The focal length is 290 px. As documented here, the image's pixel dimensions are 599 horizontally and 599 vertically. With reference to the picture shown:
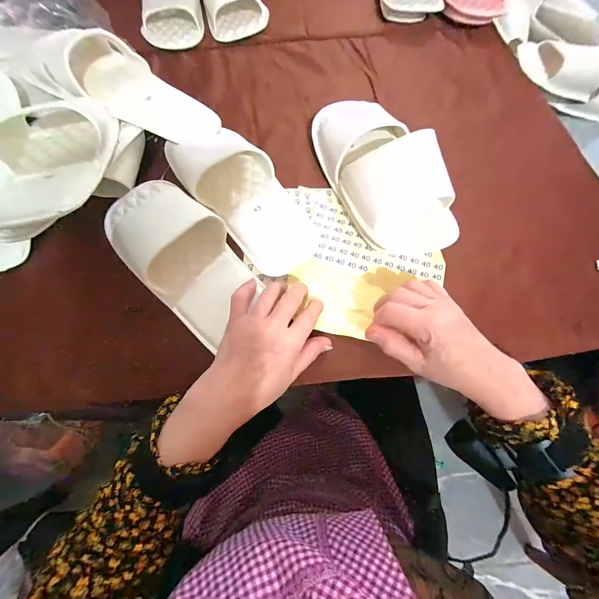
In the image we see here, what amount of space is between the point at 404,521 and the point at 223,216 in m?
0.47

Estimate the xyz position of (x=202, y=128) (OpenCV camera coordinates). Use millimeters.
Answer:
(-137, -240, 402)

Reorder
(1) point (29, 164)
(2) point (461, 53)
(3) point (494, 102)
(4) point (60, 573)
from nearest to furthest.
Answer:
1. (4) point (60, 573)
2. (1) point (29, 164)
3. (3) point (494, 102)
4. (2) point (461, 53)

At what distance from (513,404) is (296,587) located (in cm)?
21.8

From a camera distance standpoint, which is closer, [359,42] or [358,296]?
[358,296]

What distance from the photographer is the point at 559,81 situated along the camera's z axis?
1.648 feet

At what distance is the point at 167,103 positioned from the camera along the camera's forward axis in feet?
1.31

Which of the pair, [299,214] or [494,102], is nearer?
[299,214]

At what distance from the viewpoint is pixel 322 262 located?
339mm

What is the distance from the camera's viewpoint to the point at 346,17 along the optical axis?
0.53 m

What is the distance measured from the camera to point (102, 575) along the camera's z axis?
0.22 m

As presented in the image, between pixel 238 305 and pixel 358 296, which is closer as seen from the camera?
pixel 238 305

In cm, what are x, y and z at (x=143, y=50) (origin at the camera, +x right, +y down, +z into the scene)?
(-26.8, -42.7, 48.9)

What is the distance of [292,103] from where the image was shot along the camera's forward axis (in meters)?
0.45

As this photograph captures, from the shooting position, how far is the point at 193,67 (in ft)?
1.58

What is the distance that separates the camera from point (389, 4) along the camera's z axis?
20.53 inches

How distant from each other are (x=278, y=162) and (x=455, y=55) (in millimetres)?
380

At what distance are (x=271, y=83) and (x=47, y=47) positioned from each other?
0.944 feet

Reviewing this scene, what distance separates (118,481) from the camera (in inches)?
9.24

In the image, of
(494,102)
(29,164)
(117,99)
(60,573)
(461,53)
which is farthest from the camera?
(461,53)

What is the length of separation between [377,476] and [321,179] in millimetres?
439

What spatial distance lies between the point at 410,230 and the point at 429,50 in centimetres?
39.3

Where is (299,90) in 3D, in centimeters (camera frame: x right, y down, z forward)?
(0.0, -34.0, 46.6)
